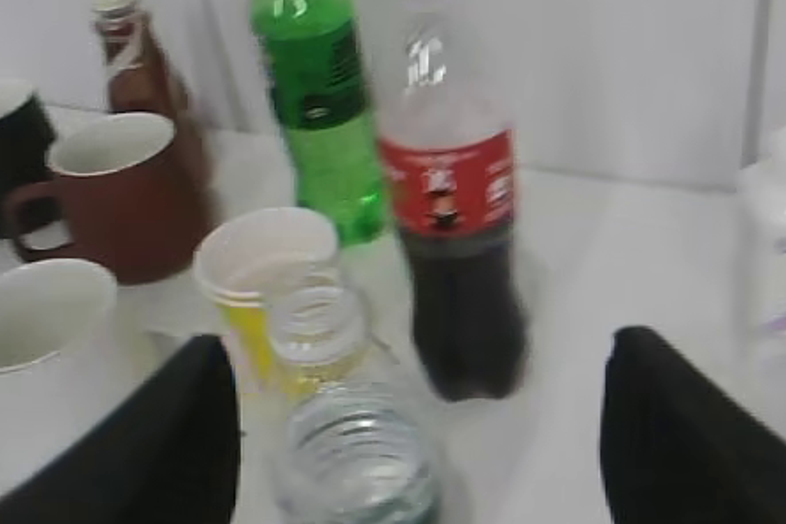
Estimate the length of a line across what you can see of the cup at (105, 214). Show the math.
Actual size ≈ 11.1 cm
Edges: (69, 135), (138, 283)
Size in pixels = √((138 - 69)² + (283 - 135)²) = 163 px
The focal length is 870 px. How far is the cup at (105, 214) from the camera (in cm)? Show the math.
Depth = focal length × actual size / size in pixels = 870 × 11.1 / 163 = 59.2 cm
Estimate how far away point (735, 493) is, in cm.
8.0
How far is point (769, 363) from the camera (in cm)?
47.2
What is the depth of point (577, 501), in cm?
42.1
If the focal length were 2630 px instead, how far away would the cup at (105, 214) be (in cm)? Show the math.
Depth = focal length × actual size / size in pixels = 2630 × 11.1 / 163 = 179.1 cm
